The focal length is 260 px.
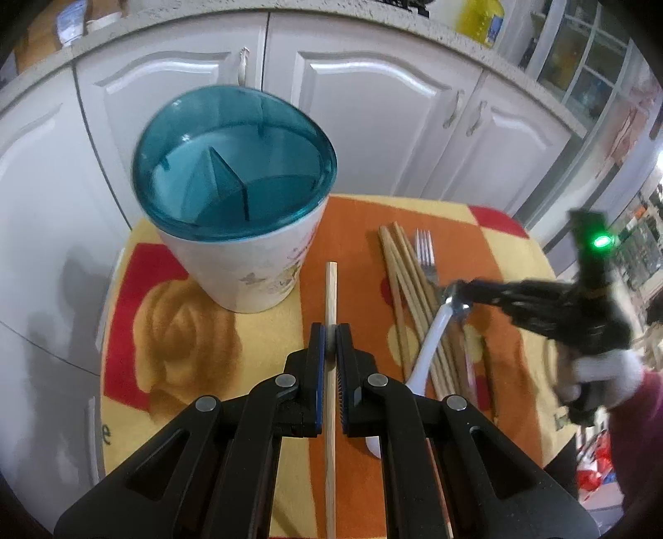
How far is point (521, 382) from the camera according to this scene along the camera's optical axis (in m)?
0.205

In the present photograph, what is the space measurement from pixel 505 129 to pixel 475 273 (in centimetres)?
50.9

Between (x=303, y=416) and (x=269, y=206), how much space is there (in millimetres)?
133

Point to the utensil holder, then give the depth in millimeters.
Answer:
(245, 265), 130 millimeters

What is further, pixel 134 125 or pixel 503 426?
pixel 134 125

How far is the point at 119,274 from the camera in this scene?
0.646 feet

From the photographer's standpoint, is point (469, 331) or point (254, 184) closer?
point (254, 184)

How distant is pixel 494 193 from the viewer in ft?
2.221

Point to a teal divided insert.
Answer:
(232, 166)

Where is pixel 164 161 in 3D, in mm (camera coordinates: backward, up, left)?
(-131, 72, 107)

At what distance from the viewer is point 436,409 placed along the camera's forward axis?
2.67 inches

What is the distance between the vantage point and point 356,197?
0.308 meters

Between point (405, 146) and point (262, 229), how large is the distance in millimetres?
553

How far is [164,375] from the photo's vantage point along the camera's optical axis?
162 millimetres

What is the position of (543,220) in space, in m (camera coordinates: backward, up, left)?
(-0.708, 0.195, -0.829)

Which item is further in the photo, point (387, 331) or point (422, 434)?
point (387, 331)

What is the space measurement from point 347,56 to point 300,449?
1.861 feet

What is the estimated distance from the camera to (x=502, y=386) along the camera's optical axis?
201 millimetres

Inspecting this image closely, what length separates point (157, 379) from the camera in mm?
158

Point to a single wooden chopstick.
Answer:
[330, 290]
